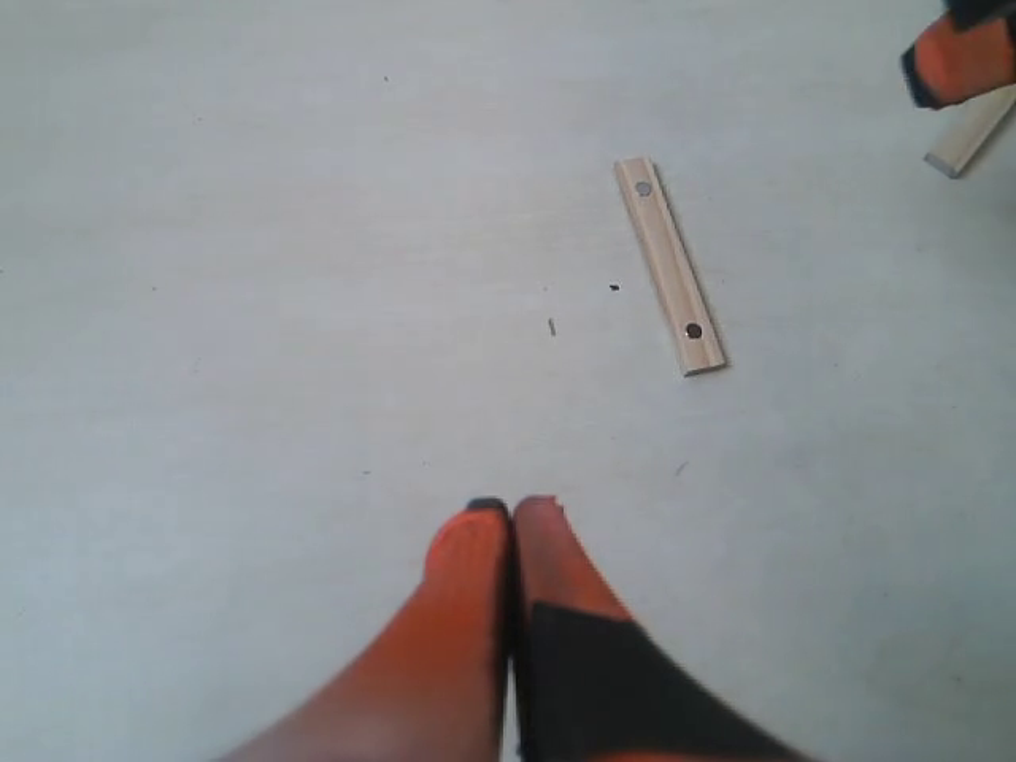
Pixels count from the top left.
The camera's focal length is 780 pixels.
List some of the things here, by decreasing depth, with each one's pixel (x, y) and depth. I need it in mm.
1. wooden strip: [977, 121]; 412 mm
2. wooden strip: [681, 302]; 358 mm

